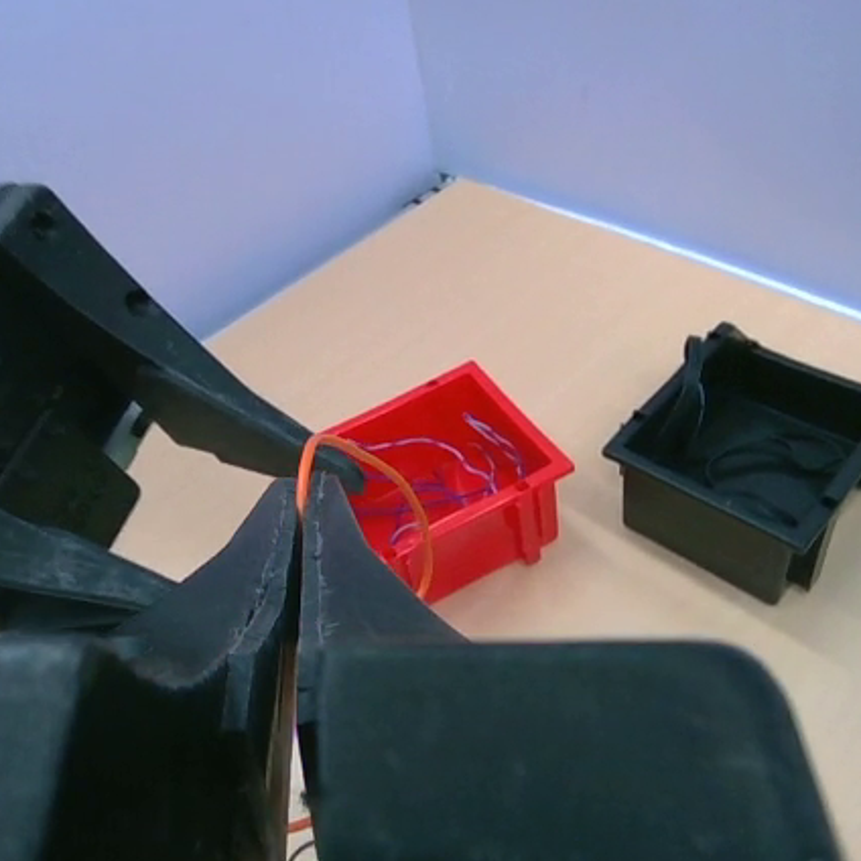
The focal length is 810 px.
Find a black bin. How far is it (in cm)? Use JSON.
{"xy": [758, 457], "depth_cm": 53.6}
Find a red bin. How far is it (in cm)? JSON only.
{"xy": [464, 480], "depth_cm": 56.7}
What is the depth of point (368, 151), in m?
0.868
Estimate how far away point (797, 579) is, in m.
0.463
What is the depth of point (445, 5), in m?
0.778
